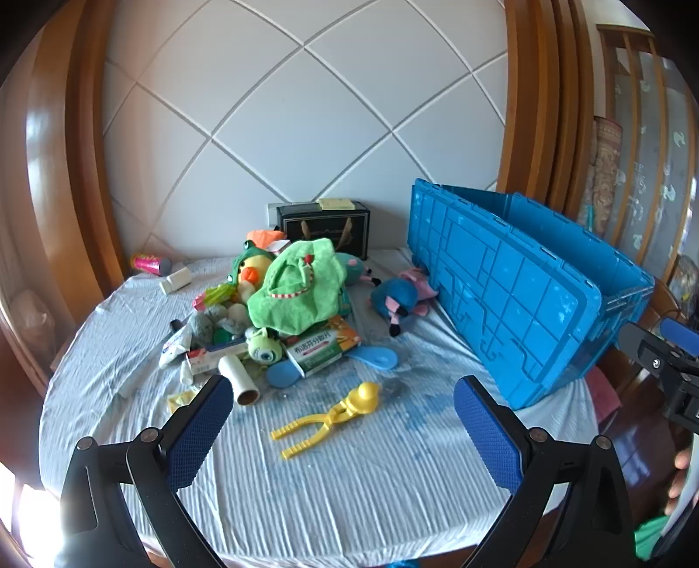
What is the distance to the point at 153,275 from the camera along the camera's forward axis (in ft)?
2.574

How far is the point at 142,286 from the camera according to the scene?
2.459 ft

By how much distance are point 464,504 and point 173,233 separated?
1146 mm

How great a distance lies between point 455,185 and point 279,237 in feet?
2.230

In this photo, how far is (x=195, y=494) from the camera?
0.282 meters

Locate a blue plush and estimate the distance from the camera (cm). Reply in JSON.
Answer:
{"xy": [401, 298], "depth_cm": 61.3}

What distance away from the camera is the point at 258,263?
24.88 inches

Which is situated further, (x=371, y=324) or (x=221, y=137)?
(x=221, y=137)

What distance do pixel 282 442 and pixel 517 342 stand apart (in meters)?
0.411

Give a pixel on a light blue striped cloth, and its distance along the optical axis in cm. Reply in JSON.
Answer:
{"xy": [350, 481], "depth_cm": 33.4}

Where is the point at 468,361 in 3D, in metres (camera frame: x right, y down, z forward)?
(0.270, 0.140, 0.533)

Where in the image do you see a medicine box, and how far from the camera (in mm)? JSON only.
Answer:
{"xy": [323, 350], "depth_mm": 519}

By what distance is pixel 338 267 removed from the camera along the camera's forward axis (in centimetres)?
52.8

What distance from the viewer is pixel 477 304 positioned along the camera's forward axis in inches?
18.01

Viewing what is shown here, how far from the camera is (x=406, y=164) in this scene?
0.845 metres

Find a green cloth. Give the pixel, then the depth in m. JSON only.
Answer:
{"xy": [297, 284], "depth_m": 0.505}

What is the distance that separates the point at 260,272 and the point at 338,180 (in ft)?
1.449

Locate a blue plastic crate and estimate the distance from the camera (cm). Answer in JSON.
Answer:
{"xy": [524, 297], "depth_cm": 33.7}

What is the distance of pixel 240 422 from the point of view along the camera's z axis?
1.336 ft

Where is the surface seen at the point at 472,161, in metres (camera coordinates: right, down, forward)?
(0.489, -0.519, 0.854)

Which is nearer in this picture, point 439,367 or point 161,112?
point 439,367

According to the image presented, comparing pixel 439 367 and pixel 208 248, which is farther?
pixel 208 248

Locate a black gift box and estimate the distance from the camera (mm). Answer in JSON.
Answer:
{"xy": [326, 230], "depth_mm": 800}
